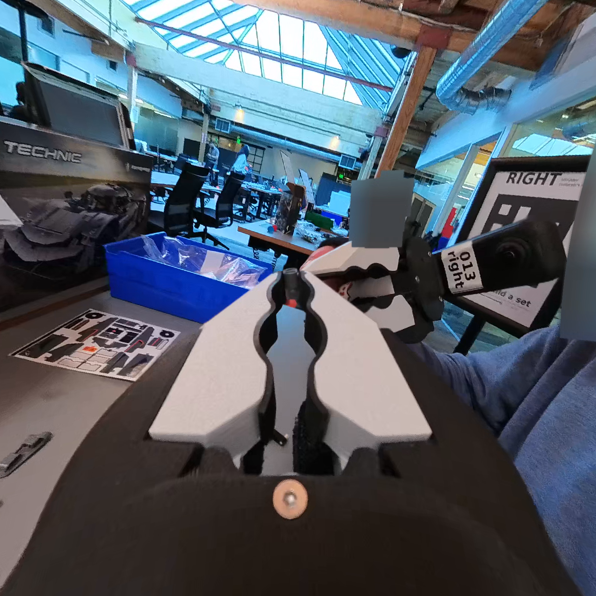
I want to know how far the point at x=283, y=212 is from the camera. Report lengths in inches. Round it.
80 in

How long would a straight line from the point at x=4, y=338 to the point at x=283, y=212 be (inches)? Round it.
71 in

Say the depth of the point at x=130, y=184. Report lengths in inches. Round it.
24 in

Which is closer to the camera if you compare the point at x=4, y=338 and the point at x=116, y=8?
the point at x=4, y=338

